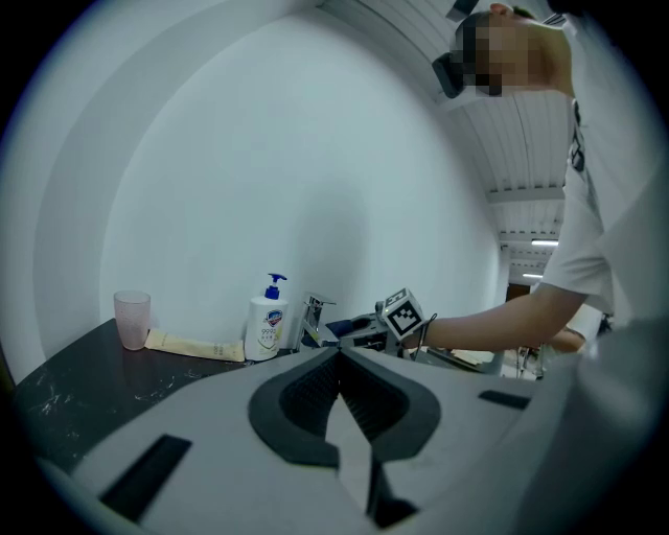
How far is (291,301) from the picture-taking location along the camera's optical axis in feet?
1.39

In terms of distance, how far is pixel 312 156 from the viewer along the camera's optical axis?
417mm

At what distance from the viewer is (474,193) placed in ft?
4.11

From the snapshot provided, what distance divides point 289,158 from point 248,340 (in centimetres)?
47.7

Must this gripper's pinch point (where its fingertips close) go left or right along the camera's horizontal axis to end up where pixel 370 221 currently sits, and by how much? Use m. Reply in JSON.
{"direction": "right", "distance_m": 0.116}

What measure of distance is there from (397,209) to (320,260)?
41.2 cm

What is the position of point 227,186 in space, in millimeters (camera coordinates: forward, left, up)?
(314, 264, 197)

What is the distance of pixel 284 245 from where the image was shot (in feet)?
1.33

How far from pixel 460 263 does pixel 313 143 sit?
125.5 centimetres

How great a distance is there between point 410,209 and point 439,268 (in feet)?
1.40

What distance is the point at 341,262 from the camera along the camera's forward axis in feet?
1.63

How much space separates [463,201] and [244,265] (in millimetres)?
1579

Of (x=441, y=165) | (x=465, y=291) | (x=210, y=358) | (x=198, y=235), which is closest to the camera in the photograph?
(x=210, y=358)

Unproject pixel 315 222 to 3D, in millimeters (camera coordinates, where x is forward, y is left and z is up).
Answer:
(443, 60, 131)

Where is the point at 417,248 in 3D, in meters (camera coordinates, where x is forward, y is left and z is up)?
(0.710, -0.393, 0.094)

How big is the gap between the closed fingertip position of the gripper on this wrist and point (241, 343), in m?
0.32

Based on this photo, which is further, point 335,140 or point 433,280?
point 433,280

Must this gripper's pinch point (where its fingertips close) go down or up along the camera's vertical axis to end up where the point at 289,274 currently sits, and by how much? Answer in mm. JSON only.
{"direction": "up", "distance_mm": 35}

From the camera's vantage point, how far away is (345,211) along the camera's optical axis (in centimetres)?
49.1

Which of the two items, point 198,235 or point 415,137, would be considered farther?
point 415,137

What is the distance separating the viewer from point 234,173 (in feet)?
1.04

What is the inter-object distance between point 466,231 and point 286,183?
1.43m

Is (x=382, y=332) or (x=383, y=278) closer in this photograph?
(x=382, y=332)

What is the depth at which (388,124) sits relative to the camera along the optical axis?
1.902 ft

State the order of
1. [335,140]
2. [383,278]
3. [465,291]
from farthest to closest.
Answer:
[465,291] > [383,278] > [335,140]

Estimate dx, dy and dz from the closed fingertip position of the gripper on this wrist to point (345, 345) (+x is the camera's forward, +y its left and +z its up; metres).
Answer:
(0.200, -0.012, -0.110)

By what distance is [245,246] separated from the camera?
0.35 m
